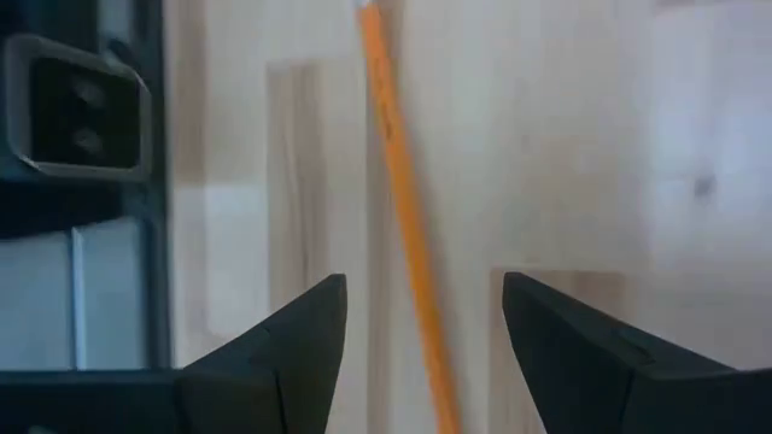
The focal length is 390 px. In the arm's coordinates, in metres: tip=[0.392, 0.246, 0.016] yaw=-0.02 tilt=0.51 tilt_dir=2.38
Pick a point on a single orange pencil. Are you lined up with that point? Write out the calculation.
Single orange pencil: at (404, 217)
Spot straight below the gripper: (445, 273)
Offset right in the picture ≈ -0.013 m
Offset up in the picture ≈ 0.019 m
Picture right, in the arm's axes = (cos(yaw), sin(yaw)) = (cos(-0.02), sin(-0.02)) = (1.000, -0.020)
Picture up, in the arm's axes = (-sin(yaw), cos(yaw)) = (0.020, 1.000)
Move = offset right · picture right + offset up · picture up = -0.013 · (1.000, -0.020) + 0.019 · (0.020, 1.000) = (-0.013, 0.019) m
Goal = tip + move = (0.392, 0.246) + (-0.013, 0.019) = (0.379, 0.265) m
Distance to move = √((-0.013)² + 0.019²) = 0.023 m
Lined up (within 0.02 m)? 0.023 ≥ 0.02, so no
